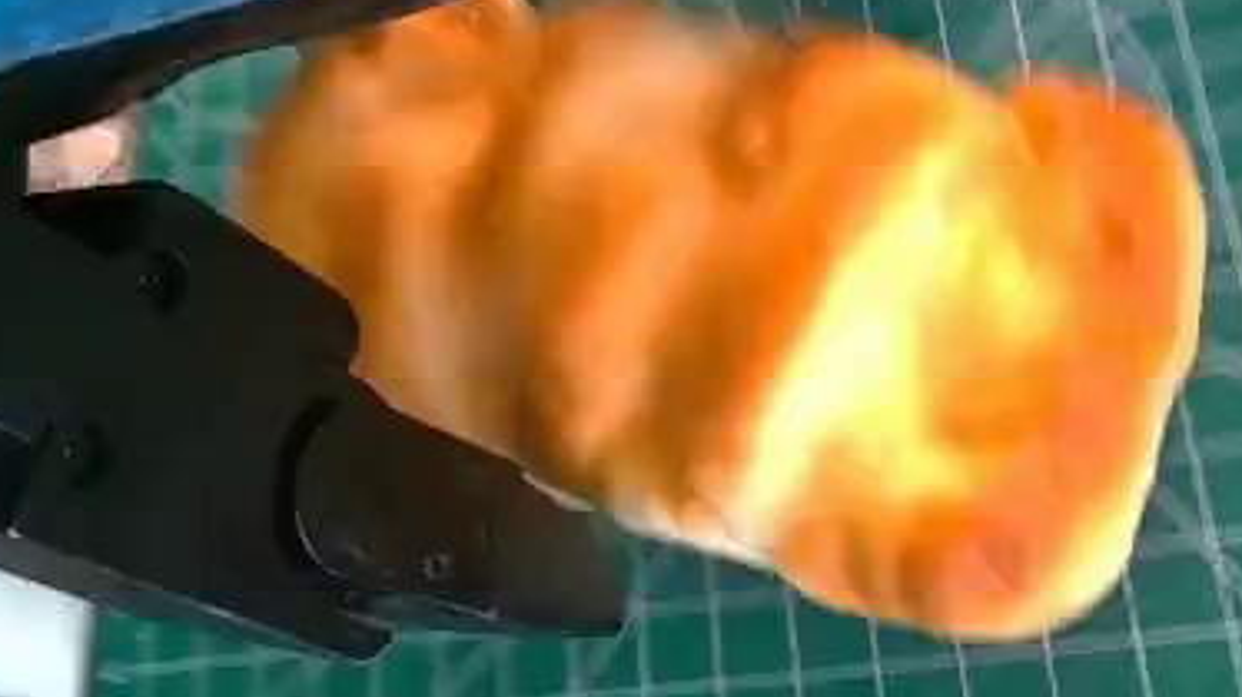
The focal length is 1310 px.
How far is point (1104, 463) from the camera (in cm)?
11.5
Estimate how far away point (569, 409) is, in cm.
13.2
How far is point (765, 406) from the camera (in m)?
0.12
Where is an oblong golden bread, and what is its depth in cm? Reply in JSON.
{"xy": [765, 326], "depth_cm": 12.2}
